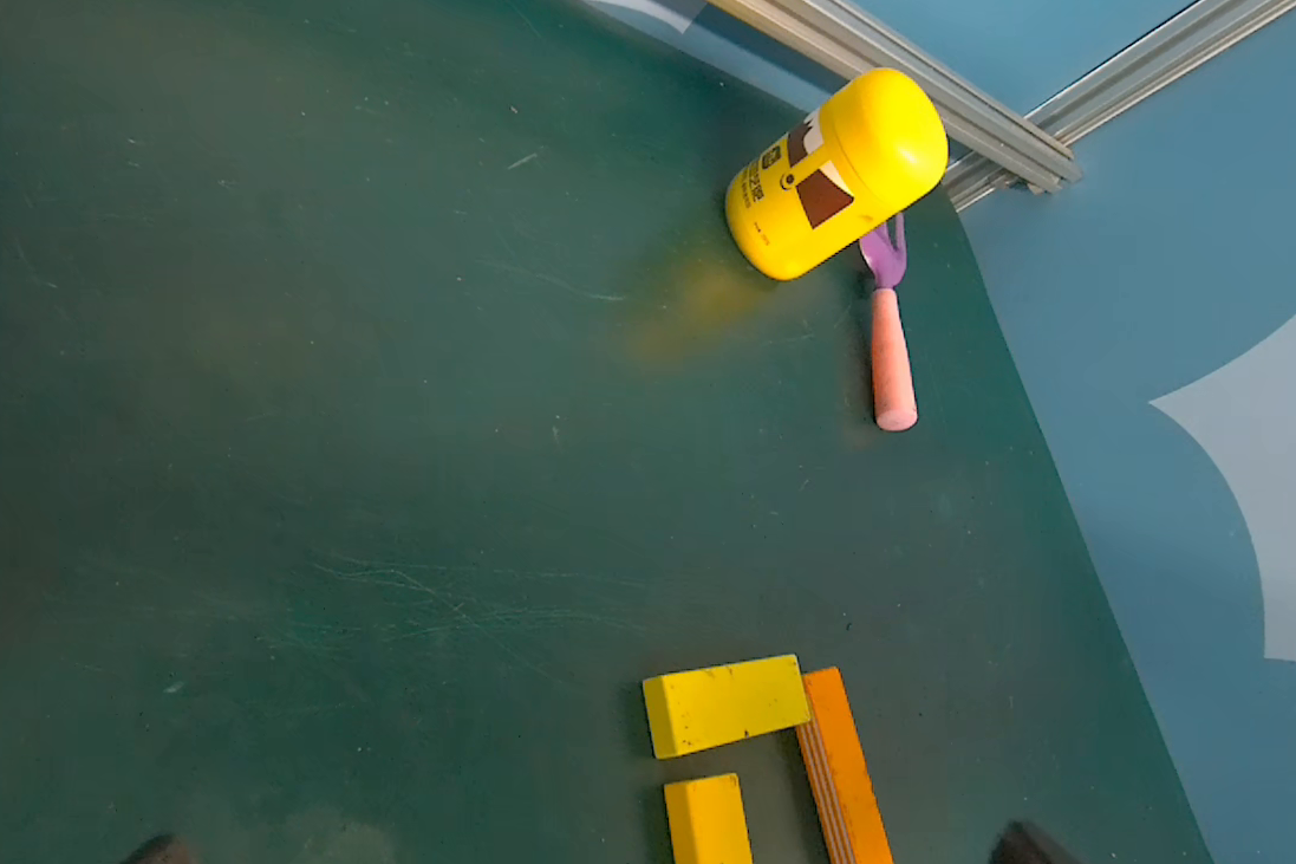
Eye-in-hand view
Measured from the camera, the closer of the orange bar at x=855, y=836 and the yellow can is the orange bar.
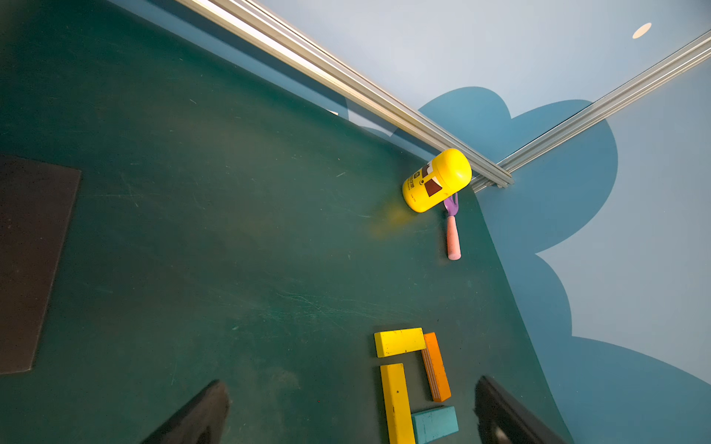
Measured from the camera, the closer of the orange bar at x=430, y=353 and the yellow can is the orange bar.
